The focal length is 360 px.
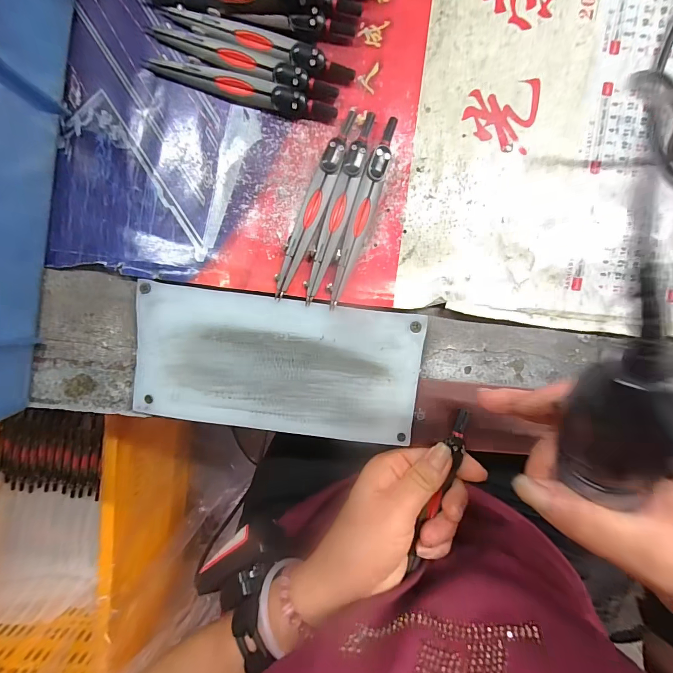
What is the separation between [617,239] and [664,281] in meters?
0.047

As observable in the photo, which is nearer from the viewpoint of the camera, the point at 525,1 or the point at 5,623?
the point at 525,1

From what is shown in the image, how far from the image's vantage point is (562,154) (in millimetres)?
250

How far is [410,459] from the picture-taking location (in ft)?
0.839

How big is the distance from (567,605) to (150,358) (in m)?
0.328

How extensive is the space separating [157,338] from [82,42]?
20.5 cm

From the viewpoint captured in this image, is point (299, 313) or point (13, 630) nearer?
point (299, 313)

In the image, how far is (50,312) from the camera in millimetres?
253

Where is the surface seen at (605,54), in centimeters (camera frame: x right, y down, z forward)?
(18.6, -19.6, 24.8)

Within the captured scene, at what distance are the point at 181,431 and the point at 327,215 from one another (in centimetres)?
52.8

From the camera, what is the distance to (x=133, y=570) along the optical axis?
1.583 feet

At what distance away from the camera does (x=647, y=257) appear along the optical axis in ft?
0.841

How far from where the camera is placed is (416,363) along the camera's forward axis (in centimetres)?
25.2

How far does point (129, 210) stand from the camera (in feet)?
0.810

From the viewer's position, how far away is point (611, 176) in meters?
0.252

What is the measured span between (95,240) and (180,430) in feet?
1.474

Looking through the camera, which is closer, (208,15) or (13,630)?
(208,15)

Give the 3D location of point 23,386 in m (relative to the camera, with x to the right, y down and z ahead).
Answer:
(-0.211, 0.034, 0.241)

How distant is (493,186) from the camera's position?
9.91 inches

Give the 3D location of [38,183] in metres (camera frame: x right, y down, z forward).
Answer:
(-0.190, -0.098, 0.228)

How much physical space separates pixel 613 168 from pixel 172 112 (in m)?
0.310
